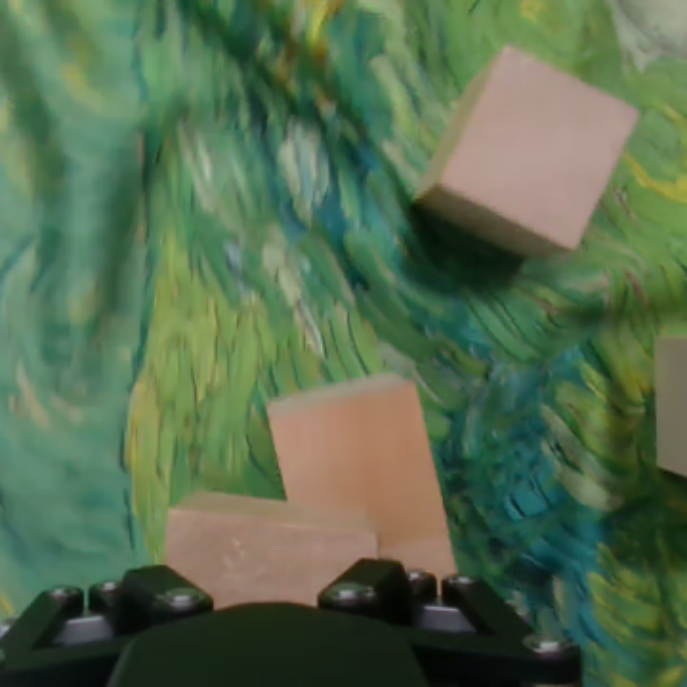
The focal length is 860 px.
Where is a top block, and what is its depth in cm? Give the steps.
Location: (539, 130)
Endpoints: (488, 239), (564, 75)
Apparent size = √((564 − 488)² + (239 − 75)²) = 181 px
Actual size ≈ 7.1 cm
Distance = focal length × actual size / apparent size = 860 × 7.1 / 181 = 33.7 cm
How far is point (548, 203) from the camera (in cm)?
32.7
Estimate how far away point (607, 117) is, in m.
0.328
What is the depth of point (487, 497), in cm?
38.6
